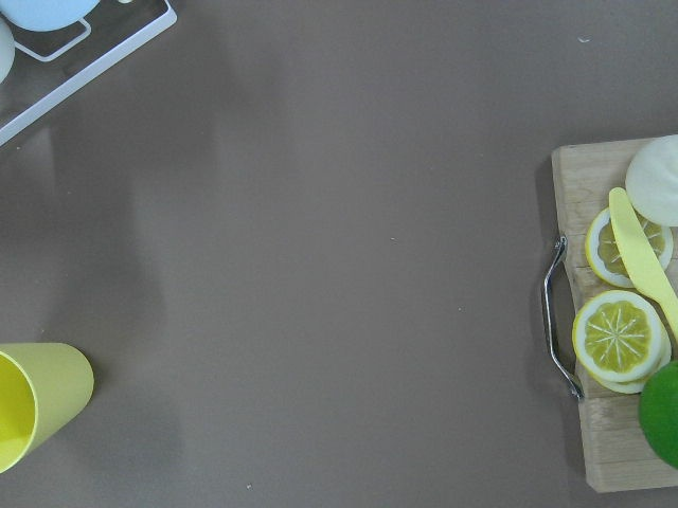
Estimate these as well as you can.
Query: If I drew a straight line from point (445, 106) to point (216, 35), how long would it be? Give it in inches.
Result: Approx. 7.0 in.
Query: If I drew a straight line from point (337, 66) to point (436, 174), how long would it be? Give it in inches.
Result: Approx. 4.3 in.
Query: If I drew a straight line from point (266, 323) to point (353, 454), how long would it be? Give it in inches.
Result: Approx. 4.4 in.
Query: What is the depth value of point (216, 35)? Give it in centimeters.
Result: Approx. 36.6 cm.
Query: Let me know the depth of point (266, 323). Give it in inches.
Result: Approx. 14.0 in.
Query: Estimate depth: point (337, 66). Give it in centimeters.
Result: Approx. 36.2 cm.
